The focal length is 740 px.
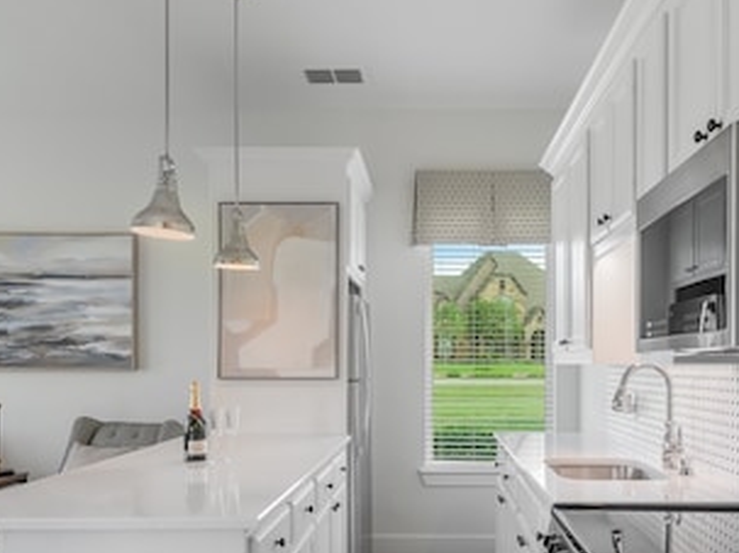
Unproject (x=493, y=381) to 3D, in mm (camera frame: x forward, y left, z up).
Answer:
(4881, -841, -710)

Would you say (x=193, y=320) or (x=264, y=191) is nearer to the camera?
(x=264, y=191)

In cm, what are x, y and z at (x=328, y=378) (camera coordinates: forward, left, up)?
(404, 22, -57)

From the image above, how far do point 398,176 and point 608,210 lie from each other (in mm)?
2400

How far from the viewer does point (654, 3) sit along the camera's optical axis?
2171mm

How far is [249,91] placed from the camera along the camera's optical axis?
4746 millimetres

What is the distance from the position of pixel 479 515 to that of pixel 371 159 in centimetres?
243

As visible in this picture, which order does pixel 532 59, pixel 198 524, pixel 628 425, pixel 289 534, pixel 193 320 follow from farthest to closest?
1. pixel 193 320
2. pixel 532 59
3. pixel 628 425
4. pixel 289 534
5. pixel 198 524

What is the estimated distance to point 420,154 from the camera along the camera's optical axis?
4.97 metres

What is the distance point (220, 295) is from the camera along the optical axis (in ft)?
13.6

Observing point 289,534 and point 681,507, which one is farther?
point 289,534

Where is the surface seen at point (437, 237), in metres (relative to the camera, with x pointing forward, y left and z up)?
(4.82, -0.45, 0.23)

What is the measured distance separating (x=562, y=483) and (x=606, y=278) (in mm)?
960

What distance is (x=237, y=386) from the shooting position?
4.12 meters

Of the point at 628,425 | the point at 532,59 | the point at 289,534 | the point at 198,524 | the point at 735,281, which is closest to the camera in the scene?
the point at 735,281

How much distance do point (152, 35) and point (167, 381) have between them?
2180mm

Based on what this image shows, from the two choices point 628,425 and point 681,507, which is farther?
point 628,425

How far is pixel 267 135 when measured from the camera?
5092 mm

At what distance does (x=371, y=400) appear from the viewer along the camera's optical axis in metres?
4.74

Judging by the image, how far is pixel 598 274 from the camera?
9.76ft

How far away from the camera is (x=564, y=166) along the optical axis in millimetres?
3641

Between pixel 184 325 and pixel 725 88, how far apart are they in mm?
4102

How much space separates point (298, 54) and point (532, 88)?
140 cm
